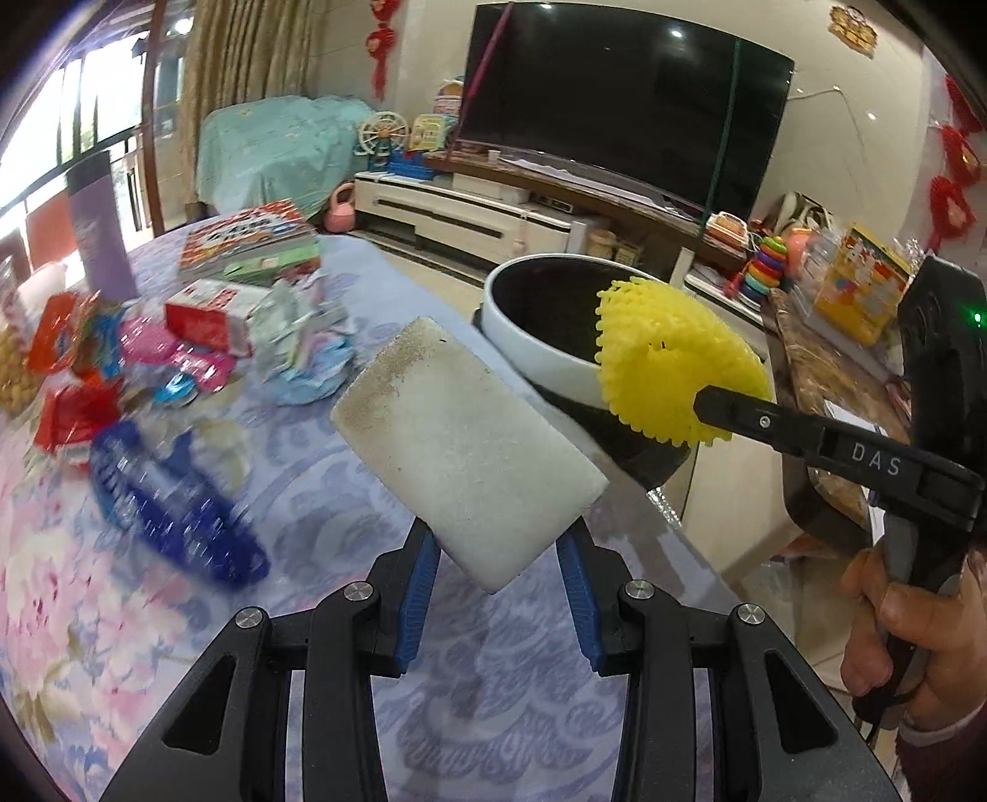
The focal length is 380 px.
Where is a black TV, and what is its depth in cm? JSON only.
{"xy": [604, 107], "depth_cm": 93.5}
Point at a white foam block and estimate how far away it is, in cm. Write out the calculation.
Pixel: (464, 452)
Opposite edges: (407, 506), (517, 396)
Span in pixels = sqrt((517 - 407)**2 + (506 - 396)**2) = 156 px
Actual span ~ 4.3 cm
Distance from the camera = focal length * actual span / span in pixels = 380 * 4.3 / 156 = 10.5 cm
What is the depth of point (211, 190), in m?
1.29
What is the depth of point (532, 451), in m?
0.10
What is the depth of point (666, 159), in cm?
95.6
